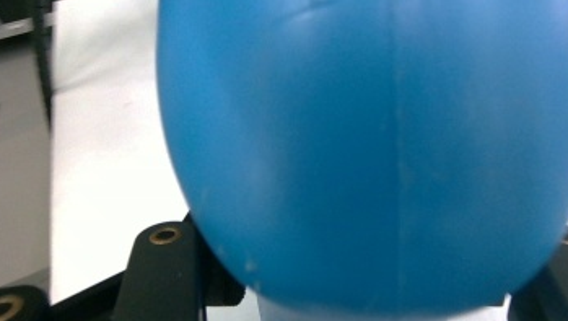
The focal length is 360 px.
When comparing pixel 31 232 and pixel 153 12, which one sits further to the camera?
pixel 31 232

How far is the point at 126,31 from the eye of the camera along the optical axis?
0.393 metres

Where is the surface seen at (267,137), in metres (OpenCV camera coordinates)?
(-0.002, -0.003, 0.048)

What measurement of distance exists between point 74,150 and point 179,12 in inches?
10.50

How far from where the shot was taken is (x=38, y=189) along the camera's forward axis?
122.8 cm

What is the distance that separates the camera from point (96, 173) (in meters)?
0.258

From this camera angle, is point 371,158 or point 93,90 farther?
point 93,90

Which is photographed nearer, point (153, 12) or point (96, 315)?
point (96, 315)

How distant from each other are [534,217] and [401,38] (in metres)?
0.035

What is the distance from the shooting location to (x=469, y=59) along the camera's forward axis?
0.141ft

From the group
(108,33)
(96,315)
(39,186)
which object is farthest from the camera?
(39,186)

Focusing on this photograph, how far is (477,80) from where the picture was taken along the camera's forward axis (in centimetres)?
4.4

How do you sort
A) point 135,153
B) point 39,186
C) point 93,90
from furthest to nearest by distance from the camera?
point 39,186
point 93,90
point 135,153

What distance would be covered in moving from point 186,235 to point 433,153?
5.7 cm

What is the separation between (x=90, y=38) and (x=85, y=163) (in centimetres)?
19.7

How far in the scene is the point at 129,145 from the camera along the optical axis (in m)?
0.272

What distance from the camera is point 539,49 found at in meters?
0.045

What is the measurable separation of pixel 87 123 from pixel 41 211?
1.079 meters

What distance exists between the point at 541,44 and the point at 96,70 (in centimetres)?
37.7

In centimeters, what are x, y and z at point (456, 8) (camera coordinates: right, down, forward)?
(2.2, -1.9, 4.2)

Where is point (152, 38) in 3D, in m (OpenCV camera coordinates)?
(-0.137, -0.128, 0.376)

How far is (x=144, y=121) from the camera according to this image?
288mm

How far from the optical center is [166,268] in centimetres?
7.0
